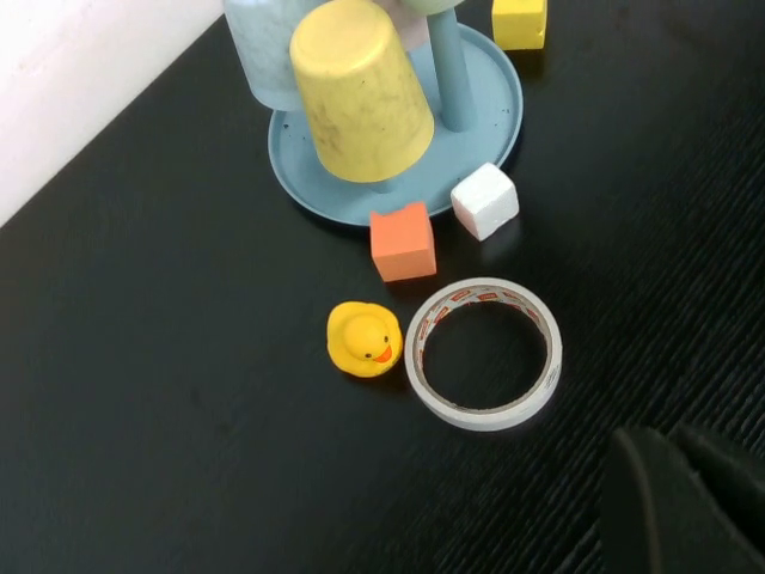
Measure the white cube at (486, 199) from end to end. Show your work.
Physical size: about 4.4 cm
Opposite edges: (459, 221), (510, 181)
Apparent size = sqrt((510 - 459)^2 + (221 - 181)^2) = 65 px
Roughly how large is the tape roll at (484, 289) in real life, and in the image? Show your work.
Physical size: about 9.4 cm
Opposite edges: (404, 354), (561, 354)
Apparent size = 561 - 404 = 157 px
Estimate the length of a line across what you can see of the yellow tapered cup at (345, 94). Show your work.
Physical size: about 7.1 cm
Opposite edges: (304, 111), (411, 69)
Apparent size = sqrt((411 - 304)^2 + (111 - 69)^2) = 115 px
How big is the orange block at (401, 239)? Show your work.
Physical size: about 4.5 cm
Opposite edges: (397, 212), (408, 278)
Apparent size = sqrt((408 - 397)^2 + (278 - 212)^2) = 67 px
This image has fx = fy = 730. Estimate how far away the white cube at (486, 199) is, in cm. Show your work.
Depth = focal length * physical size / apparent size = 730 * 4.4 / 65 = 49.4 cm
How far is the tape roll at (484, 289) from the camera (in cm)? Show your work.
Depth = focal length * physical size / apparent size = 730 * 9.4 / 157 = 43.7 cm
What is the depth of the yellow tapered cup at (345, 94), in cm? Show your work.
Depth = focal length * physical size / apparent size = 730 * 7.1 / 115 = 45.1 cm
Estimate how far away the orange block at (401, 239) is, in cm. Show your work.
Depth = focal length * physical size / apparent size = 730 * 4.5 / 67 = 49.0 cm
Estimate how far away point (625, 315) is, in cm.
44.7
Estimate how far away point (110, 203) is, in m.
0.576
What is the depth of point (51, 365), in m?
0.509
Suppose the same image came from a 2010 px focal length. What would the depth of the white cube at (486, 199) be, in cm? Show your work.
Depth = focal length * physical size / apparent size = 2010 * 4.4 / 65 = 136.1 cm
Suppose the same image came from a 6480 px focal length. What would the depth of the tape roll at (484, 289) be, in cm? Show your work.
Depth = focal length * physical size / apparent size = 6480 * 9.4 / 157 = 388.0 cm
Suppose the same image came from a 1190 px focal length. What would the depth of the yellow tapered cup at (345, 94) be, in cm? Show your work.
Depth = focal length * physical size / apparent size = 1190 * 7.1 / 115 = 73.5 cm
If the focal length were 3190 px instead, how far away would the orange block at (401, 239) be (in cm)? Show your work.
Depth = focal length * physical size / apparent size = 3190 * 4.5 / 67 = 214.3 cm
